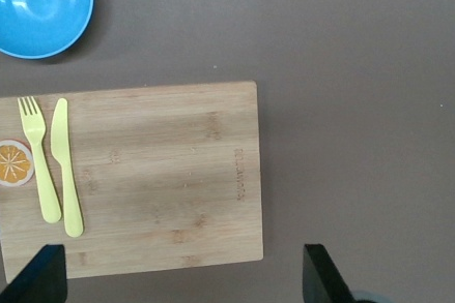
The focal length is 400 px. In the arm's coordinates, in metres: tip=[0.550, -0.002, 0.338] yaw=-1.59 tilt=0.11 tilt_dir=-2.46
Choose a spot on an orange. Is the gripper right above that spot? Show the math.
Orange: at (10, 167)
Going straight down, the gripper lands at: (182, 106)
Error right in the picture: about -0.208 m
Error up in the picture: about -0.065 m
Picture right, in the arm's axes = (cos(yaw), sin(yaw)) = (cos(-1.59), sin(-1.59)) = (-0.019, -1.000)
Picture up, in the arm's axes = (-sin(yaw), cos(yaw)) = (1.000, -0.019)
Move = error right * picture right + error up * picture up = -0.208 * (-0.019, -1.000) + (-0.065) * (1.000, -0.019) = (-0.061, 0.209) m
Target = tip + move = (0.550, -0.002) + (-0.061, 0.209) = (0.489, 0.207) m
Distance to move = sqrt((-0.061)^2 + 0.209^2) = 0.218 m
Lined up (within 0.02 m)? 0.218 >= 0.02, so no
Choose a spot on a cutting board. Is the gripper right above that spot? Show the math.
Cutting board: at (167, 156)
Going straight down, the gripper lands at: (182, 106)
Error right in the picture: about -0.022 m
Error up in the picture: about -0.061 m
Picture right, in the arm's axes = (cos(yaw), sin(yaw)) = (cos(-1.59), sin(-1.59)) = (-0.019, -1.000)
Picture up, in the arm's axes = (-sin(yaw), cos(yaw)) = (1.000, -0.019)
Move = error right * picture right + error up * picture up = -0.022 * (-0.019, -1.000) + (-0.061) * (1.000, -0.019) = (-0.061, 0.023) m
Target = tip + move = (0.550, -0.002) + (-0.061, 0.023) = (0.489, 0.021) m
Distance to move = sqrt((-0.061)^2 + 0.023^2) = 0.065 m
Lined up (within 0.02 m)? 0.065 >= 0.02, so no
